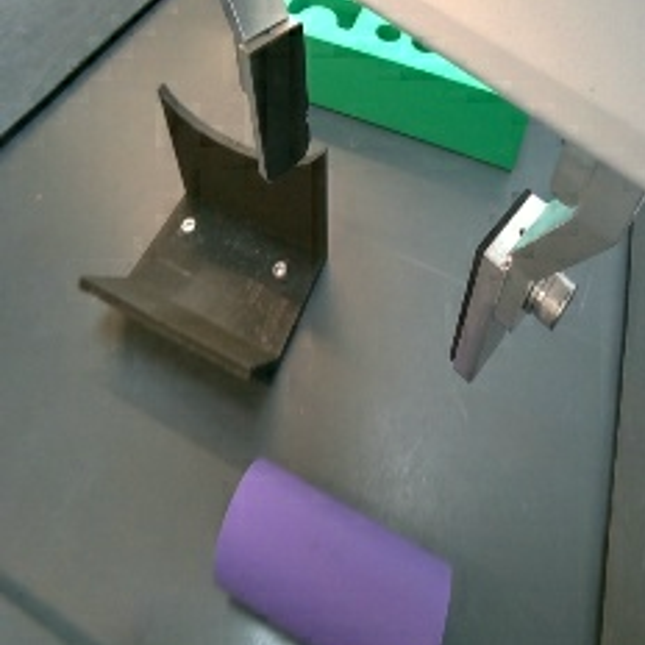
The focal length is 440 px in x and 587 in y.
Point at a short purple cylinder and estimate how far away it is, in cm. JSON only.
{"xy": [368, 601], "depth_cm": 17.9}
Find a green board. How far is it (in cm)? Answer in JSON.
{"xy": [365, 68], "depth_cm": 35.9}
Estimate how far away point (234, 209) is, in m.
0.321
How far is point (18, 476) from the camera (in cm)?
24.6
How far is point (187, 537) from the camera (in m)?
0.235
